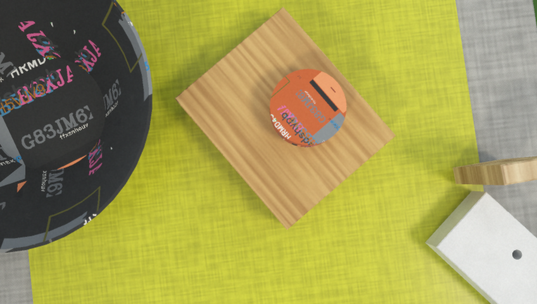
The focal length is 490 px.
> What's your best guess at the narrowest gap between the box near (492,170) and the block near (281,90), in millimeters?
45
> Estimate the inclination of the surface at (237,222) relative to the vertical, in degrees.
90
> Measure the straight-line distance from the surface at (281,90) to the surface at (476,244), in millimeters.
142
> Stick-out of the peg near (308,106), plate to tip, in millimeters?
17
